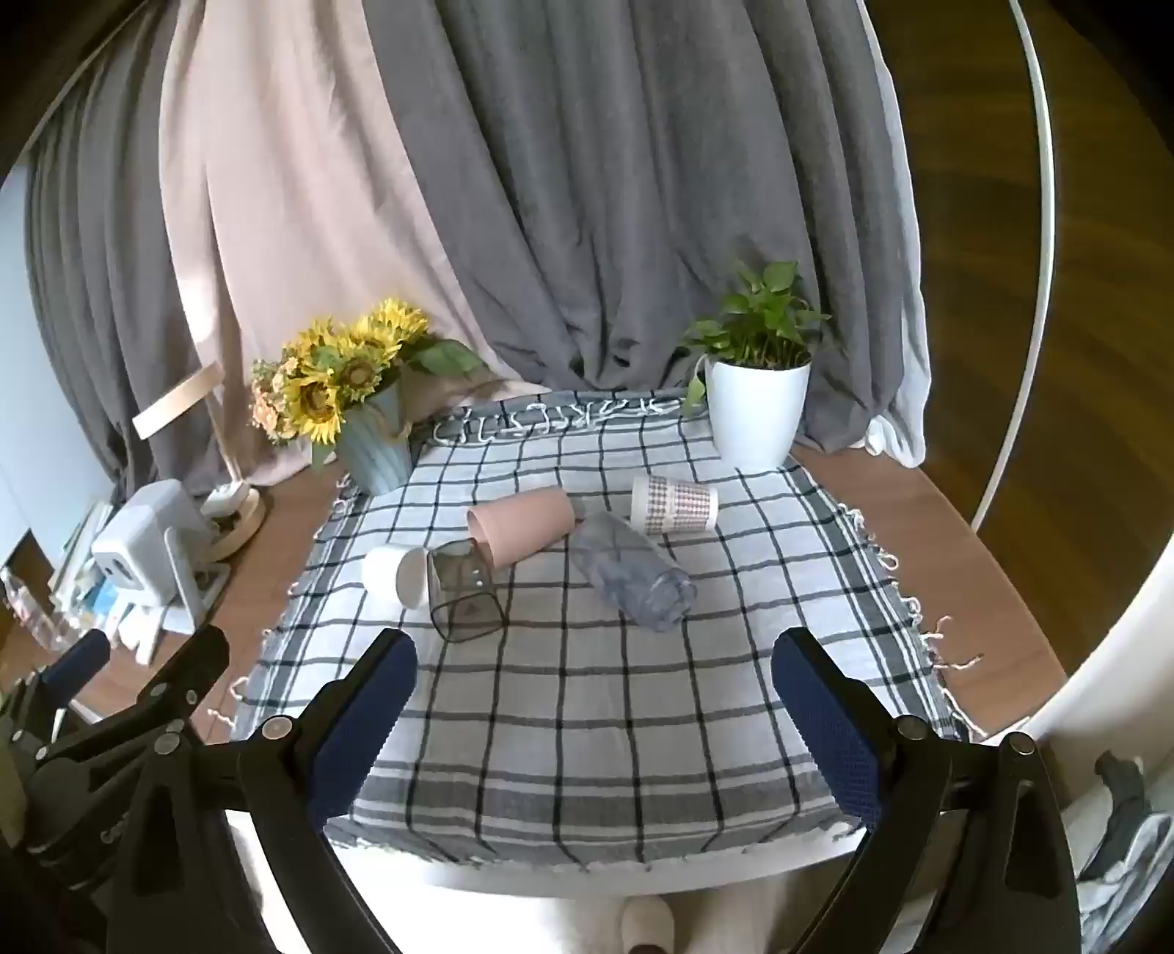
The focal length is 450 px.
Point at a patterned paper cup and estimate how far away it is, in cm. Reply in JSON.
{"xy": [676, 503], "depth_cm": 47.6}
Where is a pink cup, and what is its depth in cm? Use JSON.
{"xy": [523, 525], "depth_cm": 47.1}
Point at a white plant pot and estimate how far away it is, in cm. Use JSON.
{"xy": [756, 415], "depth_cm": 53.1}
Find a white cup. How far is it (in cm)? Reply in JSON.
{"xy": [395, 574], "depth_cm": 41.9}
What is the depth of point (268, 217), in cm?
45.6
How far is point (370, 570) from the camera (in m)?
0.43
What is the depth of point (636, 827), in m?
0.27
